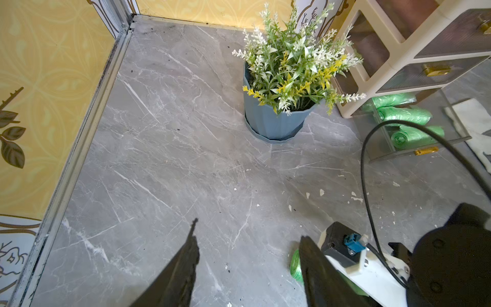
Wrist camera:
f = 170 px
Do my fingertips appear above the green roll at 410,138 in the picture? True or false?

False

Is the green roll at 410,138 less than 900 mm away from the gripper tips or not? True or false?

True

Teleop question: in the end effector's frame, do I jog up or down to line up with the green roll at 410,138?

Down

